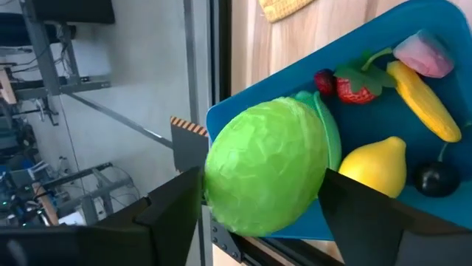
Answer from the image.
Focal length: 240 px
**Question:** To center the dark round fruit on the gripper's axis, what sideways and vertical motion is required in inches? Answer in a sentence.
**Answer:** Lining up the fingers on the dark round fruit means moving them 4.6 inches right and 0.9 inches down.

**Question:** How much should the end effector move right or left, up or down, and forward or back to get to the strawberry in inches? Answer in a sentence.
**Answer:** Expressed in the hand's own frame, the displacement to the strawberry is 2.8 inches right, 1.3 inches up and 2.8 inches forward.

**Question:** How far are you from the lemon? Measure from the fingertips. Answer in inches. Answer in a sentence.
**Answer:** The straight-line distance between the gripper tips and the lemon is 3.7 inches.

**Question:** I need to know whether the round green cabbage is less than 0.4 inches from the hand's fingertips.
**Answer:** no

